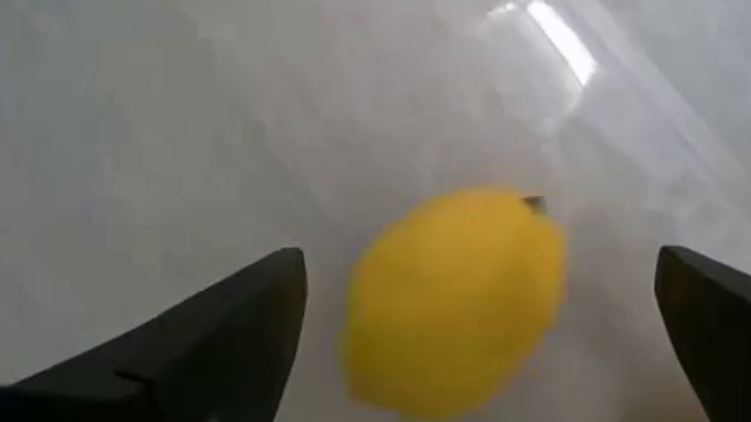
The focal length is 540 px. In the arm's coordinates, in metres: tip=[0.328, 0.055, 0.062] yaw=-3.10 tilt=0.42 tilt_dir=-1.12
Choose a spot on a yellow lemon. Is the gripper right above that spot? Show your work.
Yellow lemon: at (456, 299)
Spot straight below the gripper: (494, 253)
Error right in the image ≈ -0.011 m
Error up in the image ≈ -0.013 m
Image right, in the arm's axes = (cos(yaw), sin(yaw)) = (cos(-3.10), sin(-3.10)) = (-0.999, -0.042)
Image up, in the arm's axes = (-sin(yaw), cos(yaw)) = (0.042, -0.999)
Move = error right · image right + error up · image up = -0.011 · (-0.999, -0.042) + (-0.013) · (0.042, -0.999) = (0.010, 0.013) m
New position = tip + move = (0.328, 0.055) + (0.010, 0.013) = (0.338, 0.068) m
Distance to move = √(0.010² + 0.013²) = 0.016 m
Lined up (within 0.02 m)? 0.016 < 0.02, so yes
